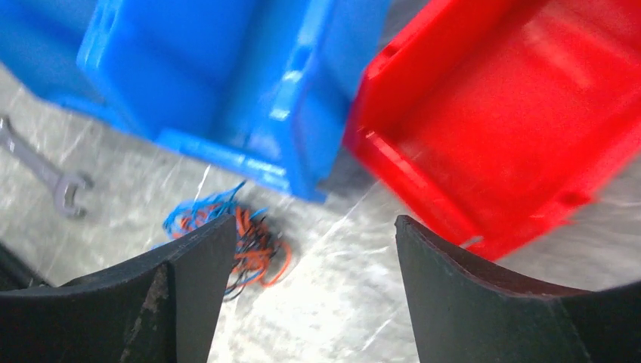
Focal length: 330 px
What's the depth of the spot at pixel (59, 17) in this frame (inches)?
11.5 in

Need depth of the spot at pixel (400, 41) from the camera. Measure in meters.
0.175 m

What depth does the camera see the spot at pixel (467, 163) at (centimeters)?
22.9 cm

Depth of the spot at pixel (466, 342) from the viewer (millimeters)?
73 mm

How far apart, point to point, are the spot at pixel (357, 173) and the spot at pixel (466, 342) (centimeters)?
18.7 cm

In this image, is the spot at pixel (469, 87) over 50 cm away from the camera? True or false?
false

